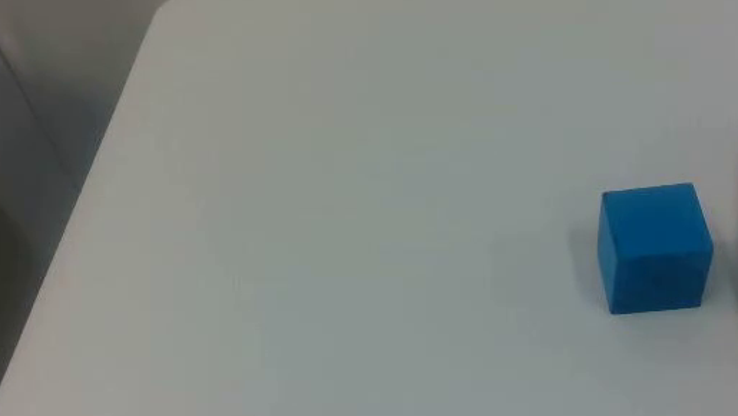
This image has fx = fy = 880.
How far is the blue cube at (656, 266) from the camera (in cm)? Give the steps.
True span ~ 6.9 cm
Edges: (649, 186), (661, 311)
Span in the image = sqrt((661 - 649)**2 + (311 - 186)**2) = 126 px
Depth = focal length * true span / span in the image = 880 * 6.9 / 126 = 48.2 cm
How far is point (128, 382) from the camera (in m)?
0.505
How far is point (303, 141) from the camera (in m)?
0.625
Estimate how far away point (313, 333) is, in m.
0.511
